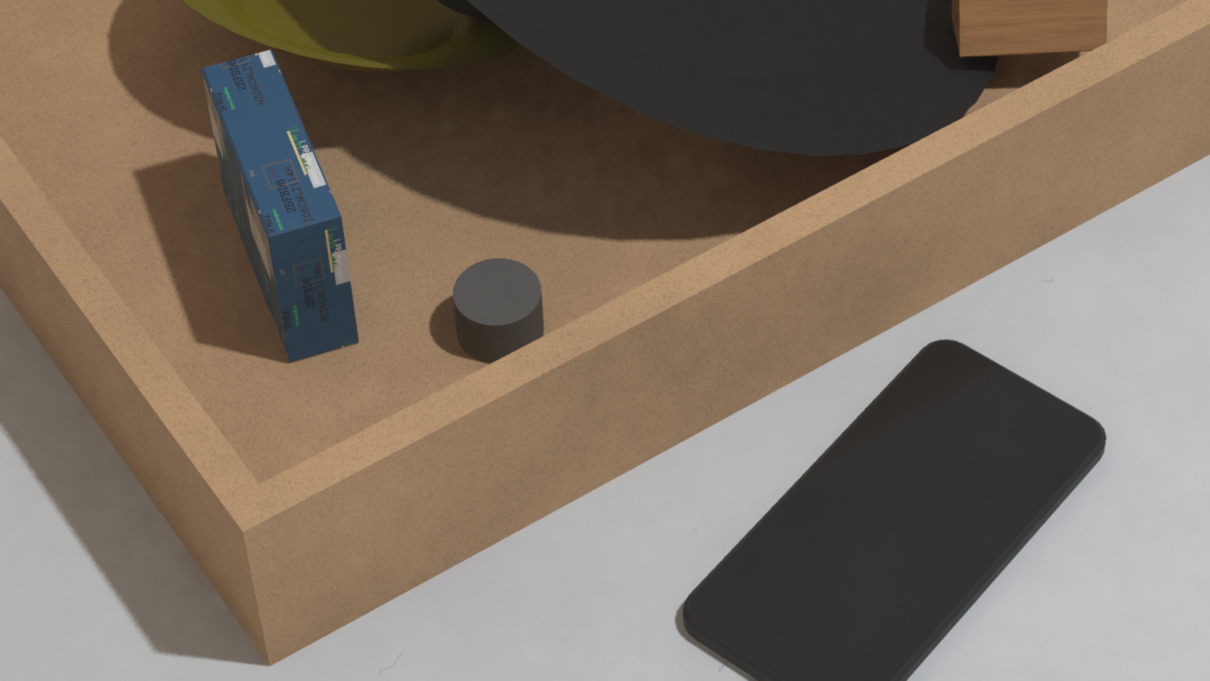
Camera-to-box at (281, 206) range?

Somewhere near 1041 mm.

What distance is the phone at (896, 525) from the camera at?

That's 1027 mm.

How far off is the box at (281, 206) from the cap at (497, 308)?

approx 86 mm

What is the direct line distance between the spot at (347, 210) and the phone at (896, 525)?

My estimate is 246 mm.

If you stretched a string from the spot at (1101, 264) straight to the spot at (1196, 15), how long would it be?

Close to 96 mm.

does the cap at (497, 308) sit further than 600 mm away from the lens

Yes

